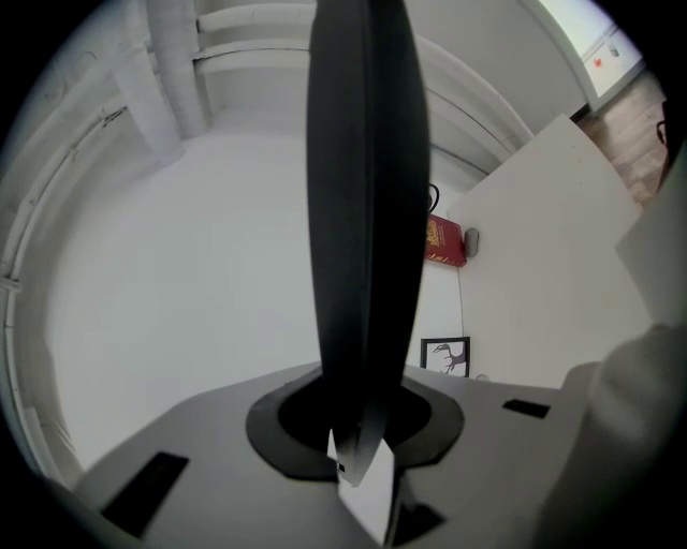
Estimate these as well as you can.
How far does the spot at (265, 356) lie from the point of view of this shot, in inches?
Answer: 14.4 inches
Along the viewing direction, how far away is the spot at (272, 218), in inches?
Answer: 18.6 inches
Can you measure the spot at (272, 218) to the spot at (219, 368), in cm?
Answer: 45.9 centimetres
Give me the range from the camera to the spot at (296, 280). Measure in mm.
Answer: 441 millimetres
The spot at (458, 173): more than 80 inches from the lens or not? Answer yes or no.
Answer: No
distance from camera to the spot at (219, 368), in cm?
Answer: 32.5 centimetres
